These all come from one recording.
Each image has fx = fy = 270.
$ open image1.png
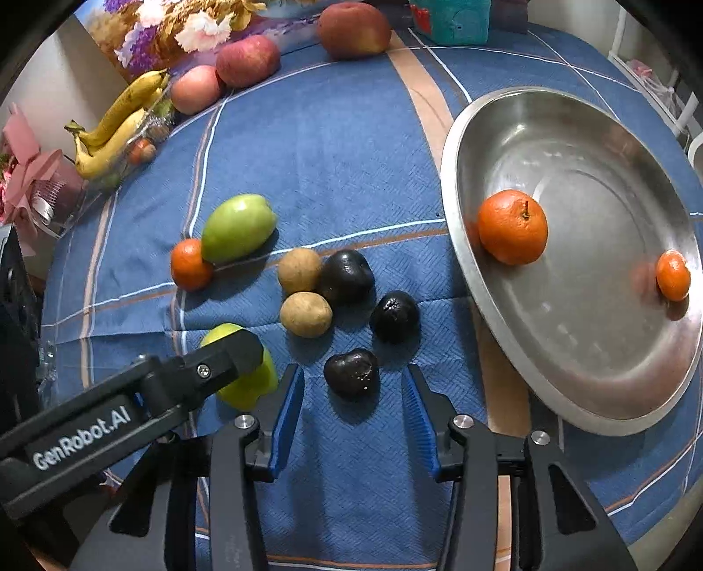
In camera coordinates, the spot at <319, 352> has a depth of fifteen centimetres.
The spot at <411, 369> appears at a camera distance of eleven centimetres.
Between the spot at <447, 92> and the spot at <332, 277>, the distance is eighteen centimetres.
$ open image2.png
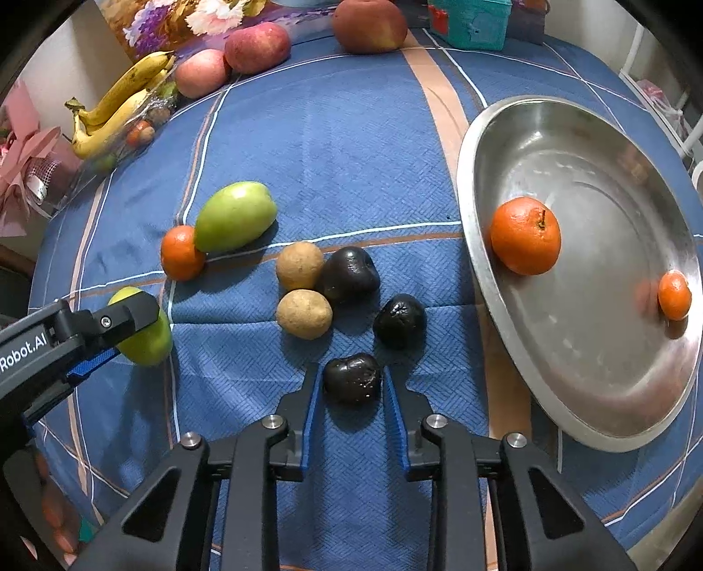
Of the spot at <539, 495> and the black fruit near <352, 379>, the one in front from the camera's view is the spot at <539, 495>.
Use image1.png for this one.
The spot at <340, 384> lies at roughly thirteen centimetres from the camera.
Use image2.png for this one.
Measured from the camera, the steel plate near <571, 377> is eleven centimetres away.
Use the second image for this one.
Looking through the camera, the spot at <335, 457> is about twelve centimetres away.
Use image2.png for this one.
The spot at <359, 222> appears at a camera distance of fifteen centimetres.
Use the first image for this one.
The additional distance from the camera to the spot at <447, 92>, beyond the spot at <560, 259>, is three centimetres.
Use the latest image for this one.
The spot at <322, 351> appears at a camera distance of fourteen centimetres.
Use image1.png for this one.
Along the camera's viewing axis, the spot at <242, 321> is sixteen centimetres out.
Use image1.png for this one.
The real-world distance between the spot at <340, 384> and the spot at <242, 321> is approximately eight centimetres.
